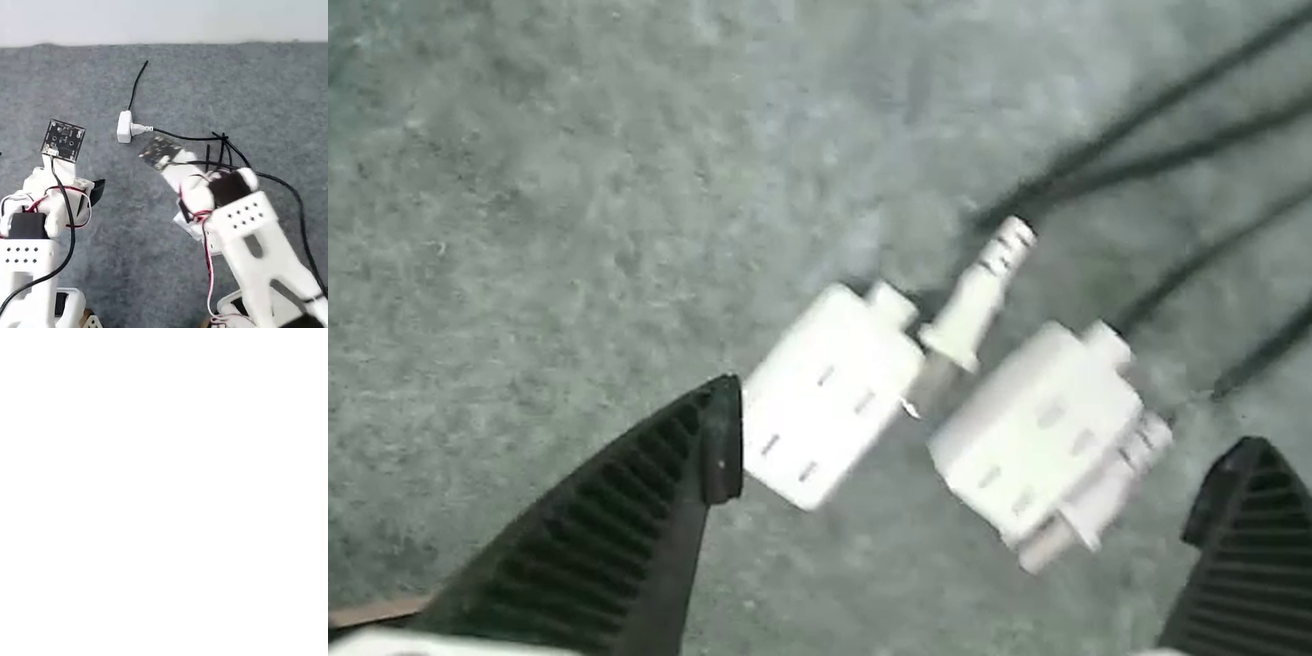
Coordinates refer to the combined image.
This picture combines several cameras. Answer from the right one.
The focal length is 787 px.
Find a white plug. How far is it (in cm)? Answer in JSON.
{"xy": [978, 297], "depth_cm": 19.6}
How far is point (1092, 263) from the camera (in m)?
0.202
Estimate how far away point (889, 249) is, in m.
0.197
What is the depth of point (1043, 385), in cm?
19.3
